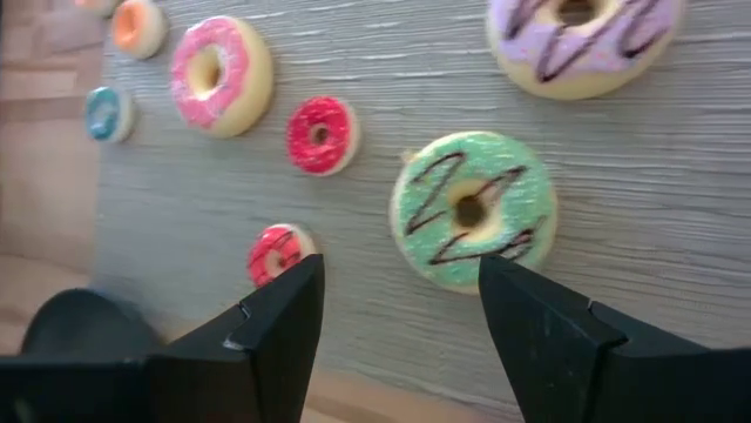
Tap the small red donut at pixel (322, 127) on its side farthest from the green donut at pixel (473, 199). Does it scoot left or right as the camera sees it?
[A] left
[B] right
[B] right
Horizontally in the camera view, the space between the small red donut at pixel (322, 127) and the green donut at pixel (473, 199) lies on which side of the green donut at pixel (473, 199), right or left?
[A] right
[B] left
[B] left
Suppose the image is mirrored top-to-bottom; is the green donut at pixel (473, 199) then positioned higher in it than the small red donut at pixel (322, 127)?
[A] yes
[B] no
[A] yes
